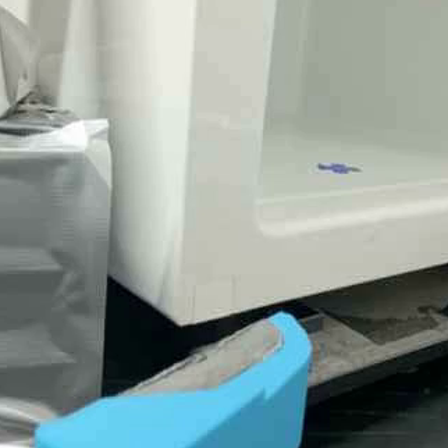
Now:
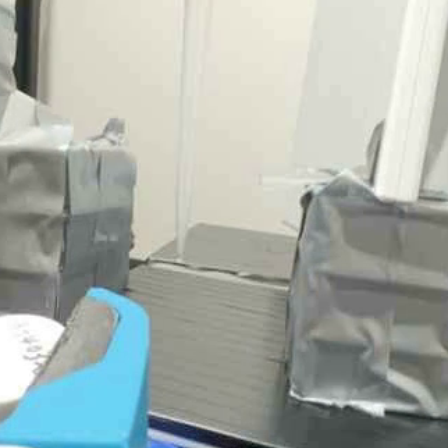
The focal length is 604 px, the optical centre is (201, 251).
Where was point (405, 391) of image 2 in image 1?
[22, 420]
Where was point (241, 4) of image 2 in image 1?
out of view
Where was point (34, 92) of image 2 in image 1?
out of view
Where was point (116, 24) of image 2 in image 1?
out of view
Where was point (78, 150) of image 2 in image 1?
out of view
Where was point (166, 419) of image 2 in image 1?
out of view
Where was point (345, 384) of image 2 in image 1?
out of view
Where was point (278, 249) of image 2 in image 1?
out of view
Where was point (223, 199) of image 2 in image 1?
out of view
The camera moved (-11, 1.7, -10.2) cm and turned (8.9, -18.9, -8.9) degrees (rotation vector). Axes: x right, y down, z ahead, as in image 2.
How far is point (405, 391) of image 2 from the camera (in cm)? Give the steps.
In image 1: (22, 420)
Lens distortion: small
Corrected for the turn = (22, 420) rotated by (-8.9, 18.9, 8.9) degrees = (191, 501)
Shift in x = 191 - 405 = -214 px
Pixels from centre = 191 - 201 = -10 px
Depth = (focal length * move right - pixels from centre * move ahead) / shift = (604 * (-11) - (-10) * (-10.2)) / (-214) = (-6644 - 102) / (-214) = -6746 / (-214) = 31.5 cm
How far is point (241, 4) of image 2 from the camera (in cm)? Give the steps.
In image 1: out of view, so can't triangulate
Depth by eye ≈ 113.3 cm
